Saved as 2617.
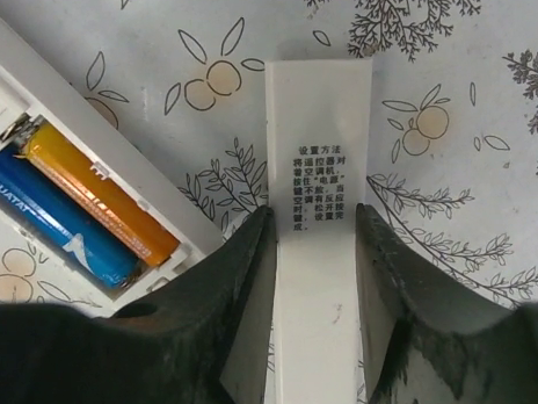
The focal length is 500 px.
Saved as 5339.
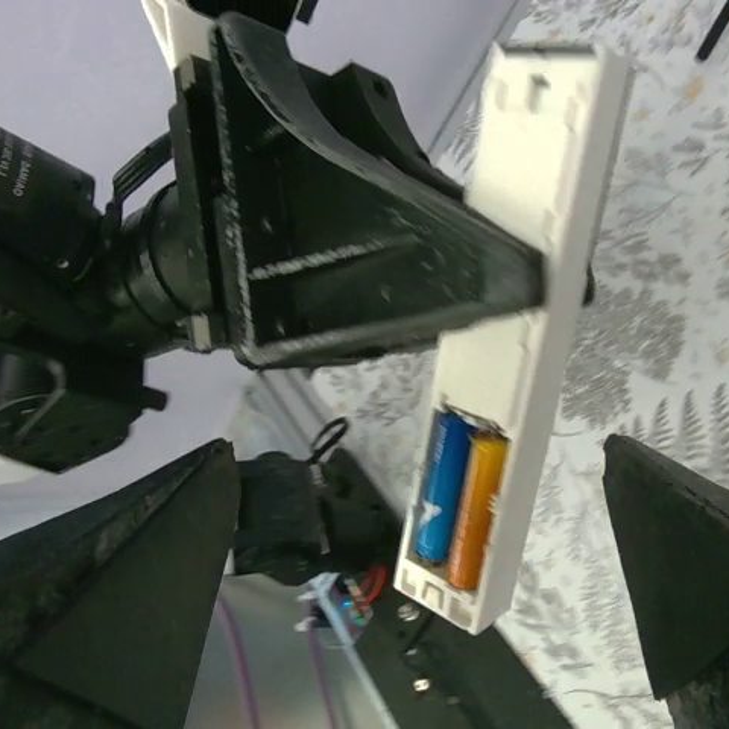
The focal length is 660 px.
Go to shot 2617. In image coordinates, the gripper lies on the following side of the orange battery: right.
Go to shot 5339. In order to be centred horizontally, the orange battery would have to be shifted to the left.
